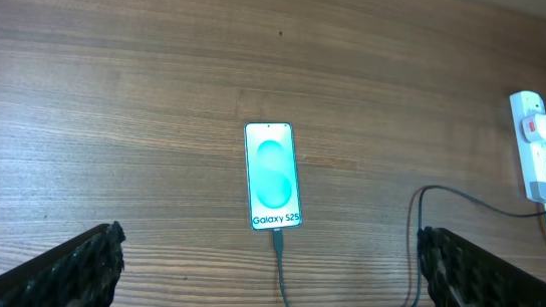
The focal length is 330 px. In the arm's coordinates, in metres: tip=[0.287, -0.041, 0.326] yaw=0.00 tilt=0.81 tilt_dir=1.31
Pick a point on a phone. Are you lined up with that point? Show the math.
Phone: at (272, 177)
Where the gripper would land, going straight down: (203, 234)
Gap right in the picture: about 0.087 m
Gap up in the picture: about 0.077 m
Picture right, in the arm's axes = (cos(yaw), sin(yaw)) = (cos(0.00), sin(0.00)) = (1.000, 0.000)
Picture up, in the arm's axes = (-sin(yaw), cos(yaw)) = (0.000, 1.000)
Move = gap right * picture right + gap up * picture up = 0.087 * (1.000, 0.000) + 0.077 * (0.000, 1.000) = (0.087, 0.077) m
Goal = tip + move = (0.287, -0.041) + (0.087, 0.077) = (0.374, 0.036) m
Length of the move = sqrt(0.087^2 + 0.077^2) = 0.116 m
Lined up (within 0.02 m)? 0.116 >= 0.02, so no
